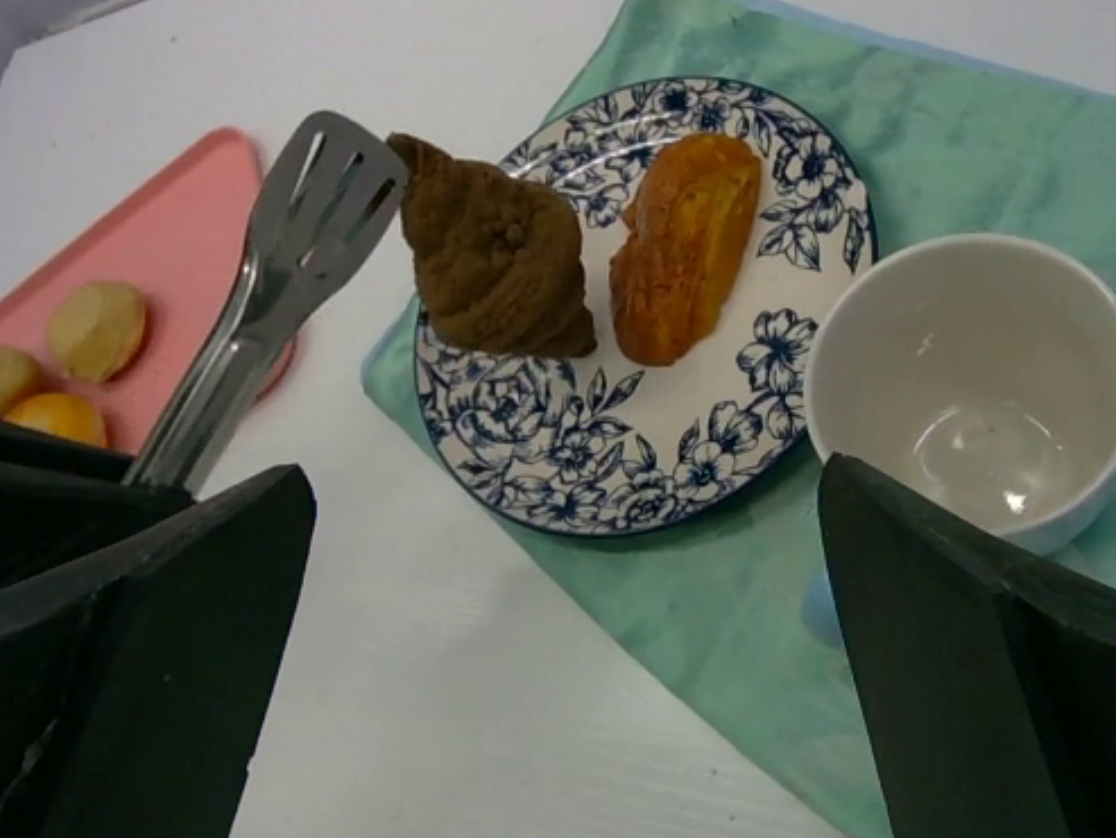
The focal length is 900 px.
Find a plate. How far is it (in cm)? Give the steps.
Position in the image: (598, 447)
Endpoints: (531, 525), (764, 91)
Size in pixels = sqrt((764 - 531)^2 + (525 - 91)^2) = 493 px
True size: about 20.9 cm
Distance = focal length * true size / size in pixels = 900 * 20.9 / 493 = 38.2 cm
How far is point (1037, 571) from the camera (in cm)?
9.2
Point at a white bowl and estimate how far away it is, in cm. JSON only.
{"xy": [976, 368], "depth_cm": 28.7}
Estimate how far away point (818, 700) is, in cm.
30.6
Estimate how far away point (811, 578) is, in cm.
32.1
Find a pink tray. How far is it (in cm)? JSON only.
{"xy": [170, 238], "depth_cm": 59.3}
